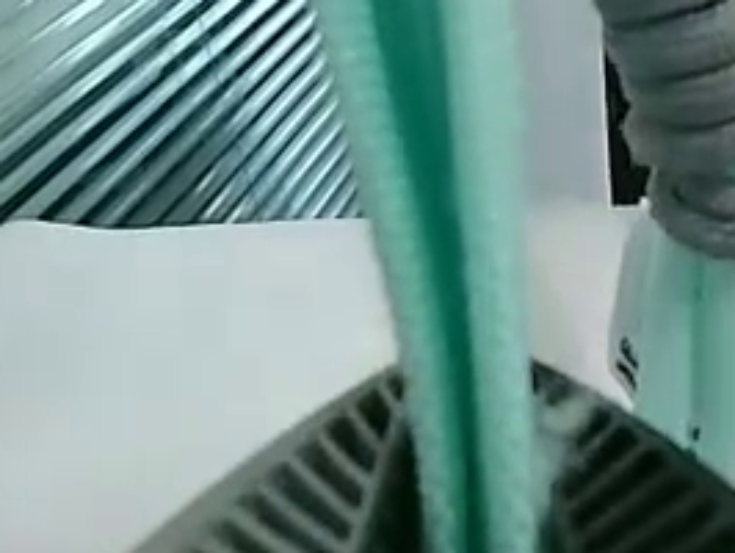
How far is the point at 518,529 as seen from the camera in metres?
0.110

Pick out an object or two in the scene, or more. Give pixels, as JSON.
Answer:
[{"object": "pouch", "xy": [435, 76]}]

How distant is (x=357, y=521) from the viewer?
0.110 m

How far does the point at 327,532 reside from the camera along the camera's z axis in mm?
108

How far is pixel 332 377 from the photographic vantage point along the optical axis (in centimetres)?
49.4
